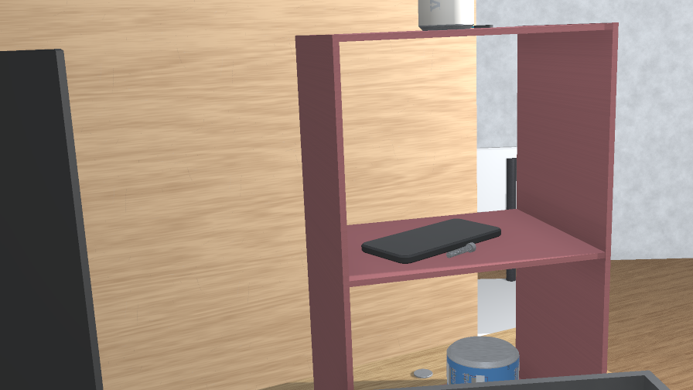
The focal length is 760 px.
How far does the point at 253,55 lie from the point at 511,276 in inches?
54.56

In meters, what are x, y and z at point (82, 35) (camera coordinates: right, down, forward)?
(-0.324, -0.196, 0.934)

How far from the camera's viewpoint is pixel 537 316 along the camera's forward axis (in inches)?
35.33

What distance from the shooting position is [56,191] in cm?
38.4

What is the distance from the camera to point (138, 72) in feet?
3.18

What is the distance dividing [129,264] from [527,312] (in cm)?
51.6

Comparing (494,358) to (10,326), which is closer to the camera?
(10,326)

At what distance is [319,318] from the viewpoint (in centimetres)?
83.3

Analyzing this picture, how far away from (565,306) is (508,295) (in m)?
1.29

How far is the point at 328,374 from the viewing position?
2.640 ft

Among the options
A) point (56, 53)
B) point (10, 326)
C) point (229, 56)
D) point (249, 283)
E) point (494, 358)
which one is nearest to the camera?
point (56, 53)

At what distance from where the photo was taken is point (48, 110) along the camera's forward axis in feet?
1.23

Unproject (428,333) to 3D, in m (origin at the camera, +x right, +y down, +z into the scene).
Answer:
(0.133, 0.224, 1.234)

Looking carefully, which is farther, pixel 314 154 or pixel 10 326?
pixel 314 154

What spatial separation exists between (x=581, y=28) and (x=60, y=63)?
1.571ft

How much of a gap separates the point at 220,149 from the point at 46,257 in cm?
64.8

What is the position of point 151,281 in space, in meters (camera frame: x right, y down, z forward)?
(-0.262, 0.116, 1.025)

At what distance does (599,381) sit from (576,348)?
0.357 feet

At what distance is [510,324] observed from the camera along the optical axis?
1.89 meters

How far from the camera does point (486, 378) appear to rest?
75.5 centimetres

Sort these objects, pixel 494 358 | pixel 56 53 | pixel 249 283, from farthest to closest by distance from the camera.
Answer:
pixel 249 283, pixel 494 358, pixel 56 53

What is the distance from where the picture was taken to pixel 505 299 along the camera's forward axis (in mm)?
2061
